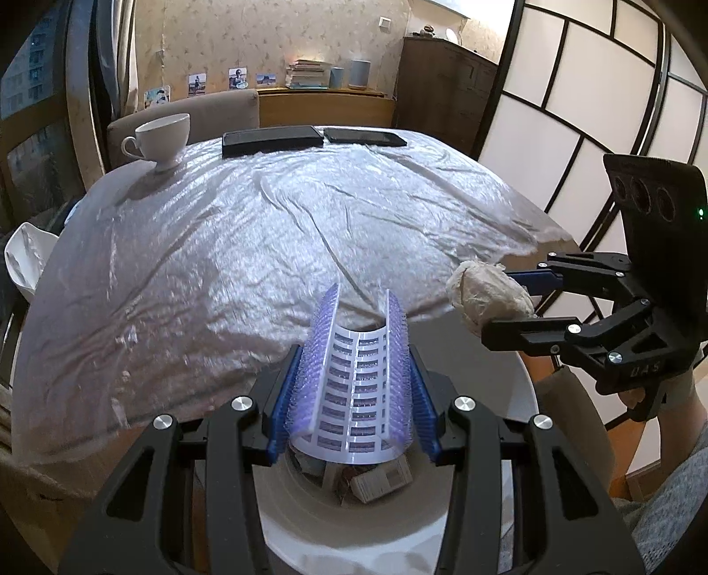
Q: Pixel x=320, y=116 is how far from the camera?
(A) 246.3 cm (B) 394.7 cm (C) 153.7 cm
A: C
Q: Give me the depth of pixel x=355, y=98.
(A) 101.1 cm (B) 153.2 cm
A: B
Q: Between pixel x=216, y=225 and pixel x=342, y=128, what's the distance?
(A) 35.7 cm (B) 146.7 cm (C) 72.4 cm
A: A
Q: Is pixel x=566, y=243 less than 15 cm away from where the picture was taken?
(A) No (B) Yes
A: A
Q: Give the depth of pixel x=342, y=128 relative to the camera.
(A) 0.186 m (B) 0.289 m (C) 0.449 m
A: C
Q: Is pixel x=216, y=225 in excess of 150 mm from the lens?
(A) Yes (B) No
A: A
